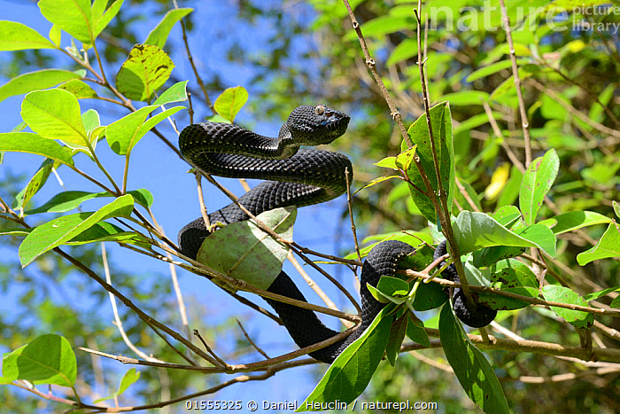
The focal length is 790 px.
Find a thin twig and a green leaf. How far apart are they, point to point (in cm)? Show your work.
Thin twig: pixel (352, 216), depth ~ 47.4 cm
Green leaf: pixel (83, 196), depth ~ 50.6 cm
Difference across the image ~ 17.2 cm
Depth difference = 50.6 - 47.4 = 3.2 cm
Distance = sqrt(difference across the image**2 + depth difference**2) = sqrt(17.2**2 + 3.2**2) = 17.5 cm
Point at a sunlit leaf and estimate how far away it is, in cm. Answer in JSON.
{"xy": [69, 229], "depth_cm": 42.2}
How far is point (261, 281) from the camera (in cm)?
47.9
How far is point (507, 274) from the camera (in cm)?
47.8
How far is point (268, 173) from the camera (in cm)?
54.1
